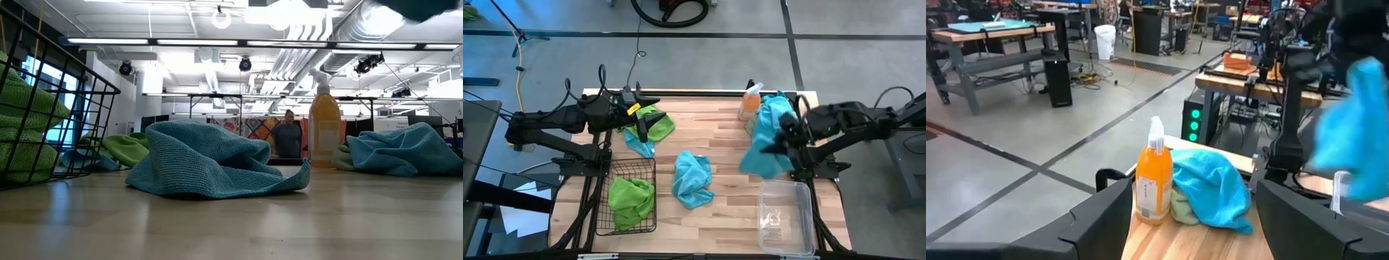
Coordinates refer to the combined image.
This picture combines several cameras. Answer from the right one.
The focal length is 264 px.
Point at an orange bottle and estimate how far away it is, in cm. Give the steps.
Location: (1154, 172)
Edge pixels: (1136, 170), (1171, 172)
Span in pixels = sqrt((1171 - 1136)^2 + (172 - 170)^2) = 35 px
True span: about 7.6 cm
Distance = focal length * true span / span in pixels = 264 * 7.6 / 35 = 57.3 cm
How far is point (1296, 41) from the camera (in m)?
0.625
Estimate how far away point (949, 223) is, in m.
1.665
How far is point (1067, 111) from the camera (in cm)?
329.7
